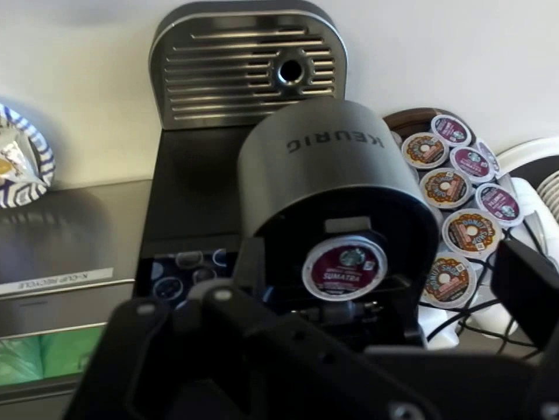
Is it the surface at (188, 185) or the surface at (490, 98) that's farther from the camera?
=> It would be the surface at (490, 98).
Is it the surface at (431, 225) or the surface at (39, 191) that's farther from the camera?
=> It would be the surface at (39, 191).
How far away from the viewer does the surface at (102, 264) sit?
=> Maybe 0.459 metres.
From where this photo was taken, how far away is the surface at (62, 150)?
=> The camera is 0.518 metres from the surface at (62, 150).
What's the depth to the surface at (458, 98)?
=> That's 0.526 metres.
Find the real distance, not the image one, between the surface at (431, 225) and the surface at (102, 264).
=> Around 0.353 metres, point to point.
